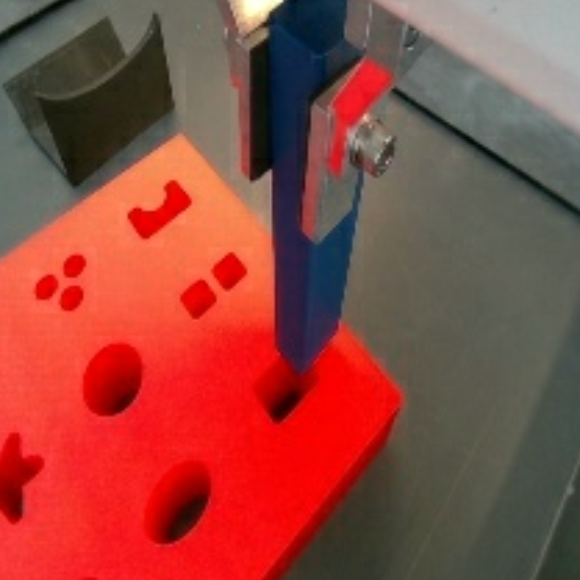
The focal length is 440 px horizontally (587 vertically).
> What's the range from the camera to the spot at pixel column 101, row 251?
0.291 metres
> Depth to the spot at pixel column 226, row 101, please.
0.442 metres
> Looking at this photo, is the spot at pixel column 373, row 536 farther from the camera than the spot at pixel column 328, row 484? Answer yes or no.
Yes
> Out of the spot at pixel column 145, row 395 and the spot at pixel column 173, row 215, which is closer in?
The spot at pixel column 145, row 395
> For this image, determine the depth of the spot at pixel column 23, row 87.
0.403 metres
